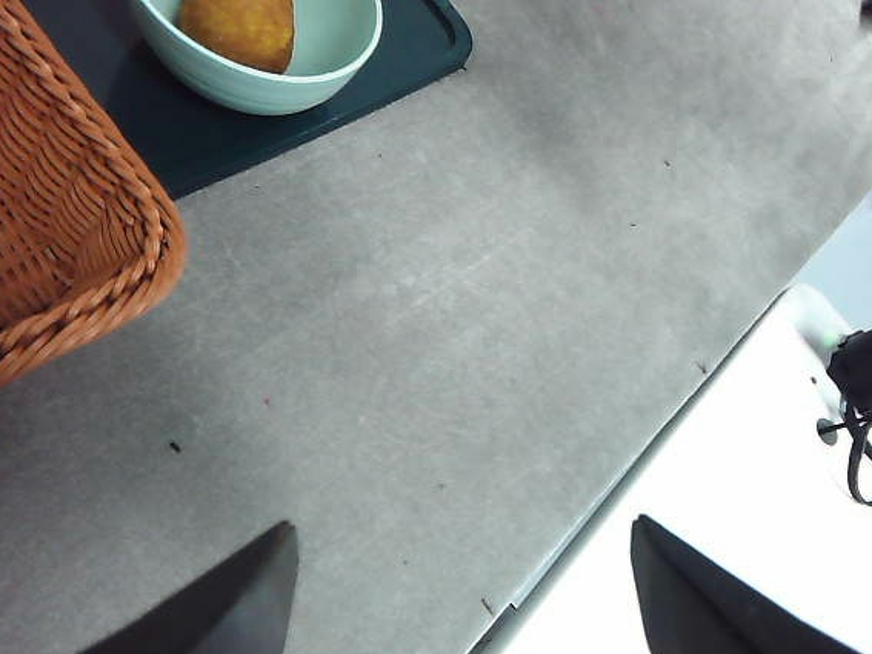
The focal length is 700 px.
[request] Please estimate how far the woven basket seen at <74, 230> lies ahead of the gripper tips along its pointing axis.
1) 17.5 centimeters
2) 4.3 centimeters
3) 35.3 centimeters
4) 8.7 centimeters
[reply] 1) 17.5 centimeters
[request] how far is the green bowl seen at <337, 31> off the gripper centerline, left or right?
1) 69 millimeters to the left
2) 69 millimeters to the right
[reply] 1) 69 millimeters to the left
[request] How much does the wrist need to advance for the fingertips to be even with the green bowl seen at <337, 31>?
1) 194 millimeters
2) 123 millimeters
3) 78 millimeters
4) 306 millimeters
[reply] 4) 306 millimeters
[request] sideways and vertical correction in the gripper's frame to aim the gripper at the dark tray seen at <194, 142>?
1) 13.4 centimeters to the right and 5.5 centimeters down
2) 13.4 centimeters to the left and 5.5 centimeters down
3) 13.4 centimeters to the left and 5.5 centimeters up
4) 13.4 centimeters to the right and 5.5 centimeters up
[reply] 3) 13.4 centimeters to the left and 5.5 centimeters up
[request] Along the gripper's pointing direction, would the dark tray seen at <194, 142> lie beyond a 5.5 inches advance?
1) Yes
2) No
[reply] 1) Yes
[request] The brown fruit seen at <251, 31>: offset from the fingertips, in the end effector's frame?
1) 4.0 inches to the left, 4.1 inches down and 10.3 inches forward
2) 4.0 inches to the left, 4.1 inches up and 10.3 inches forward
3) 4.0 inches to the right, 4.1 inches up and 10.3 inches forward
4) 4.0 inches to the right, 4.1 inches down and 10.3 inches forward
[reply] 2) 4.0 inches to the left, 4.1 inches up and 10.3 inches forward
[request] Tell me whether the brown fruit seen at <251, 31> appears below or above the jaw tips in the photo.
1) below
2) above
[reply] 2) above
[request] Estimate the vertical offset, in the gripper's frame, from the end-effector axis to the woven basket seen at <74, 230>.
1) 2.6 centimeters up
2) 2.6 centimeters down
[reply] 1) 2.6 centimeters up
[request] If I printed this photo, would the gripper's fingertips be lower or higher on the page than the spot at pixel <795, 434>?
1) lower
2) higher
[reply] 1) lower
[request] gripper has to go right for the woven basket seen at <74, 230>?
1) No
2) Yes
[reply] 1) No
